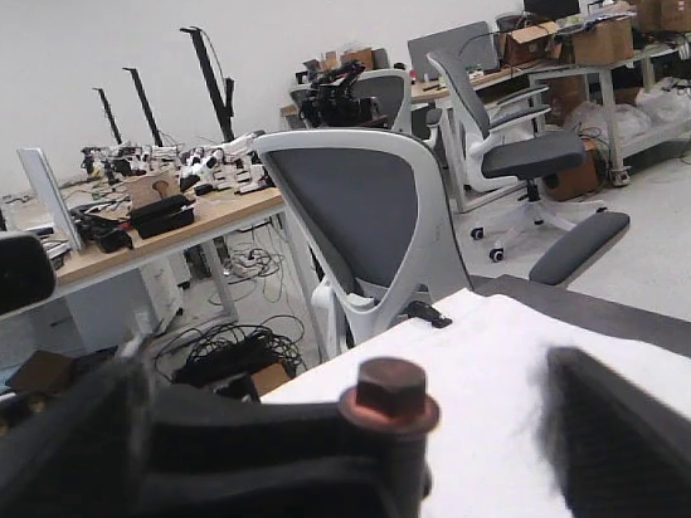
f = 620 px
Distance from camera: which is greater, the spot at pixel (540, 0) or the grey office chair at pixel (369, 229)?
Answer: I think the spot at pixel (540, 0).
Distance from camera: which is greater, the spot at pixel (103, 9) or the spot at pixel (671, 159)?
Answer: I think the spot at pixel (103, 9).
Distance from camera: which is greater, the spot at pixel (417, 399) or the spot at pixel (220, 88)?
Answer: I think the spot at pixel (220, 88).
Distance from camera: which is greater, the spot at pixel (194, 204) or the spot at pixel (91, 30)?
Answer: I think the spot at pixel (91, 30).
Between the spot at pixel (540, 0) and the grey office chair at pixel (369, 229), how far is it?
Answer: About 4.91 m apart.
